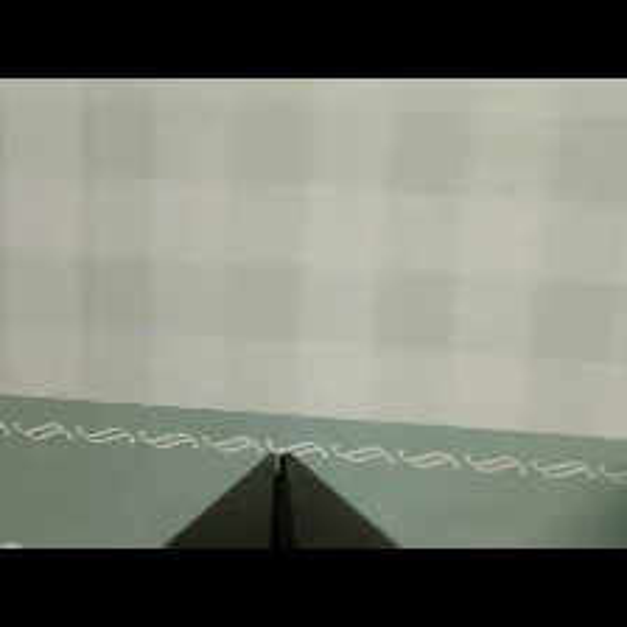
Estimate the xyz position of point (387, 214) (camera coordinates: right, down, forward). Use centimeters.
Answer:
(6.2, -7.2, 34.4)

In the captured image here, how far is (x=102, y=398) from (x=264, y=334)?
10.1 centimetres

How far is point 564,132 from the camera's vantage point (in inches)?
12.97

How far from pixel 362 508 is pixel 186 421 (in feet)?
0.374

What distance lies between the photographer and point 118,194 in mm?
349

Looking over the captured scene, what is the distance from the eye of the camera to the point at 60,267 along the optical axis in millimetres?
357

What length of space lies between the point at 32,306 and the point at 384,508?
231 mm

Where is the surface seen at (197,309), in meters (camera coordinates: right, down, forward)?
(-0.042, -0.022, 0.357)

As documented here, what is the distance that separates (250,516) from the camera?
0.479 feet

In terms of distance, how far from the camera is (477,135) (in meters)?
0.333

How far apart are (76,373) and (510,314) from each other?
244 millimetres

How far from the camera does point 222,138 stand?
341 mm

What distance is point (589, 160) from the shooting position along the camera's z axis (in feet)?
1.087

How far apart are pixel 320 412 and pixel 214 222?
0.399 ft

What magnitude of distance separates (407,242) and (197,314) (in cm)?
12.1

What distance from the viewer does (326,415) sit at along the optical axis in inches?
14.35

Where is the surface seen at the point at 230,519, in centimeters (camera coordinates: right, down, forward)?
(-0.9, 3.8, 14.3)

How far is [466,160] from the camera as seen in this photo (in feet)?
1.101
